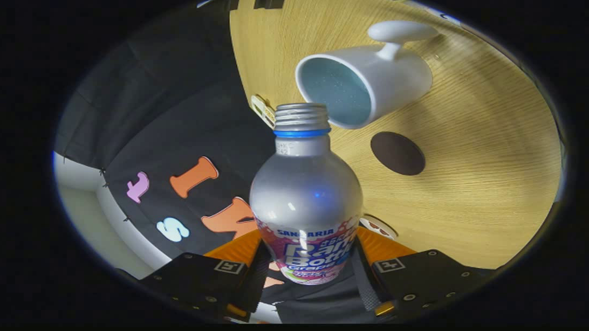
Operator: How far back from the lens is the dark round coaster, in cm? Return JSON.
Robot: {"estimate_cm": 20.3}
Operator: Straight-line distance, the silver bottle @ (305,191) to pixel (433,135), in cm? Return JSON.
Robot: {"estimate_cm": 15.5}
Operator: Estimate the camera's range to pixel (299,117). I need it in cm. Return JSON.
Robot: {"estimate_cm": 8.1}
